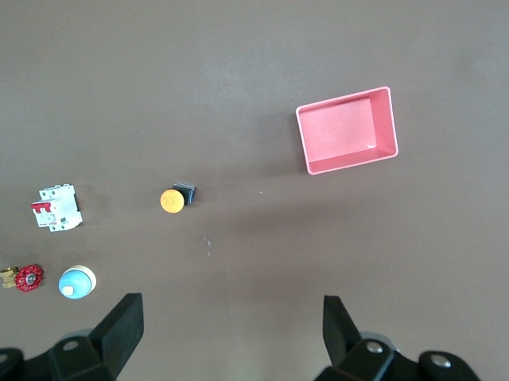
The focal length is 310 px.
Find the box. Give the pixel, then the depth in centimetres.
347,129, 54.1 cm

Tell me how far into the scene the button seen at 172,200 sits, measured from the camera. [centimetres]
49.8 cm.

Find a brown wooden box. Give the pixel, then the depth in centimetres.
Can't see any brown wooden box.

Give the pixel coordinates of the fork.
Fork not found.

